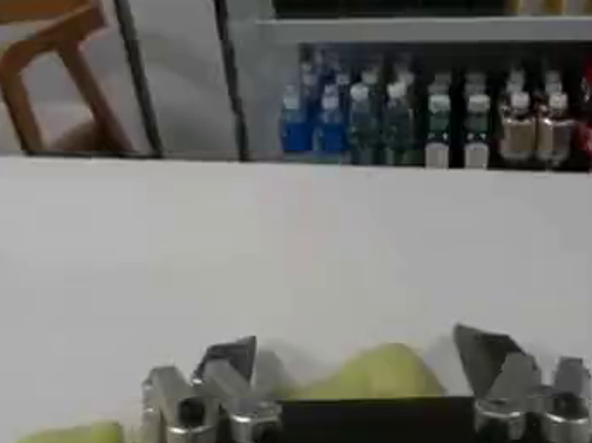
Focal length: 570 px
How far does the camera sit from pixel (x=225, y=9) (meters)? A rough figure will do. The distance between the lens and pixel (x=225, y=9) is 1.00 m.
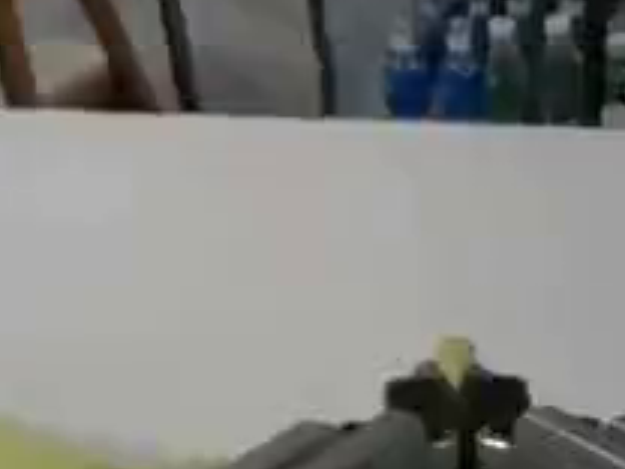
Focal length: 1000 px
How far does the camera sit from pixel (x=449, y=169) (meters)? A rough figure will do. The distance between the lens and pixel (x=449, y=169) is 0.50 m.
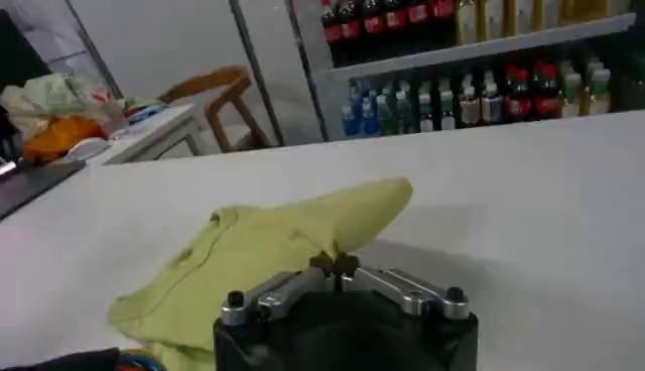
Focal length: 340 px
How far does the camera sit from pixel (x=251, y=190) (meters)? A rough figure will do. The distance between the lens and pixel (x=251, y=190) is 0.48 m.
